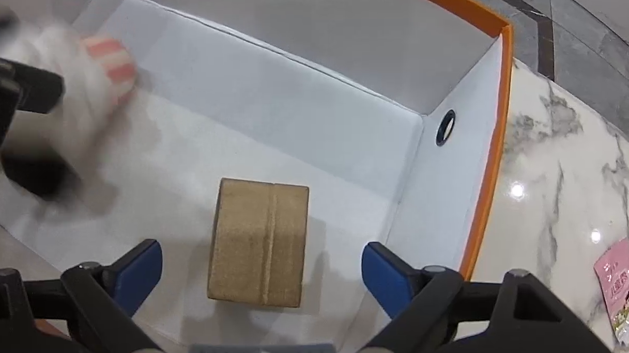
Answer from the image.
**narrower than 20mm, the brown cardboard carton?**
No.

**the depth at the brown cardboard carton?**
201mm.

